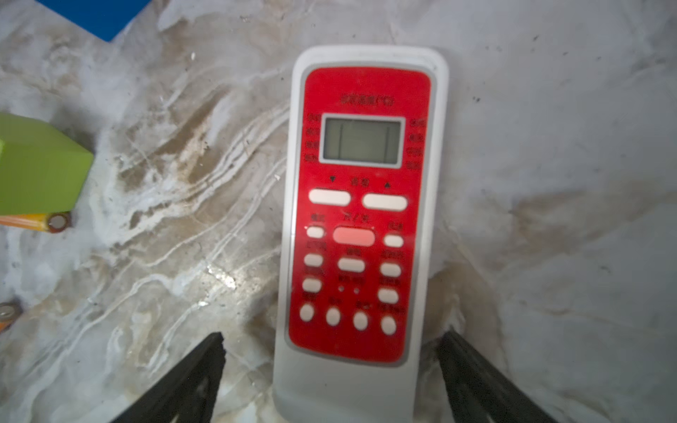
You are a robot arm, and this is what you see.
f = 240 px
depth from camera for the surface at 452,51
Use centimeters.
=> ~9.1 centimetres
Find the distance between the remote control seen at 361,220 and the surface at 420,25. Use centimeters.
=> ~7.5 centimetres
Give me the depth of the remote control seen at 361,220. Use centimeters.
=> ~8.4 centimetres
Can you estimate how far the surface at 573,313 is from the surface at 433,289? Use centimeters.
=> ~5.1 centimetres
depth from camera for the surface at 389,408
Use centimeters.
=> ~8.5 centimetres
